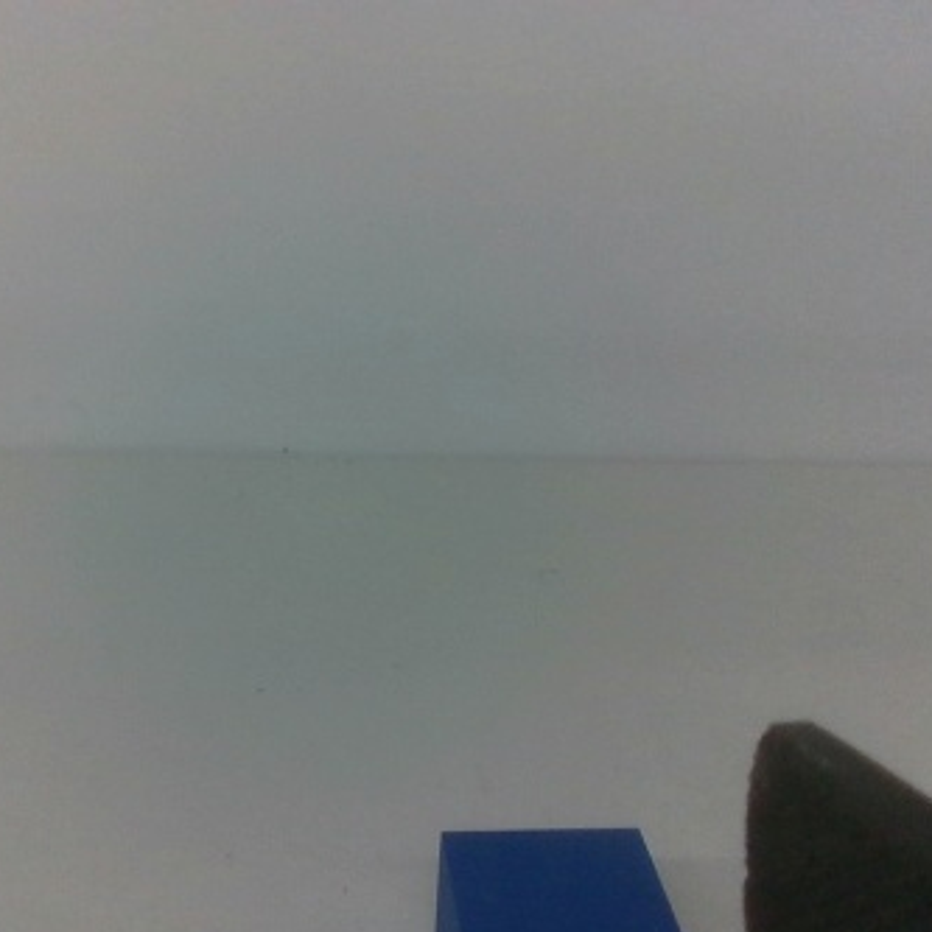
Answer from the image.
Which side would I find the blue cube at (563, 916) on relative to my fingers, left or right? right
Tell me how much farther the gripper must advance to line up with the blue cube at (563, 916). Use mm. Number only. 137
